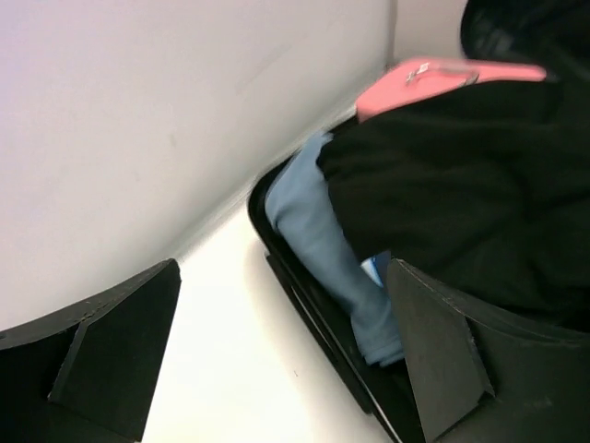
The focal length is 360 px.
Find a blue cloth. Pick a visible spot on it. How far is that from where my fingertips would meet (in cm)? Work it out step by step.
Where the fingertips would meet: at (282, 267), depth ≈ 14.9 cm
Blue cloth: at (318, 232), depth ≈ 39.6 cm
Forward = object depth - fingertip depth = 39.6 - 14.9 = 24.7 cm
Right of the fingertips ≈ 2.9 cm
Down from the fingertips ≈ -0.7 cm
Distance = sqrt(forward^2 + right^2 + down^2) = sqrt(24.7^2 + 2.9^2 + (-0.7)^2) = 24.9 cm
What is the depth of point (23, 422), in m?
0.067
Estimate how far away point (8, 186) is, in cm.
43.8
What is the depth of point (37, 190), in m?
0.462
